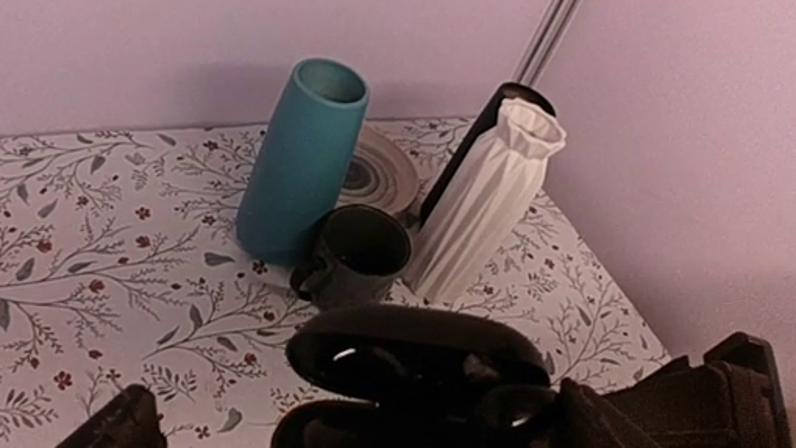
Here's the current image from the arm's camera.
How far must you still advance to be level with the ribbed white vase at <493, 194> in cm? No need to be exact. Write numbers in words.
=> thirty-five centimetres
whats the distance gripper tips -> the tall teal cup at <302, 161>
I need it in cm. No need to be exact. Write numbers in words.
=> thirty-eight centimetres
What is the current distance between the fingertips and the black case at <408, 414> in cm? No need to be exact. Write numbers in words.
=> one centimetre
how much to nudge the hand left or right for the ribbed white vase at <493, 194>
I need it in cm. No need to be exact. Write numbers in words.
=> thirteen centimetres right
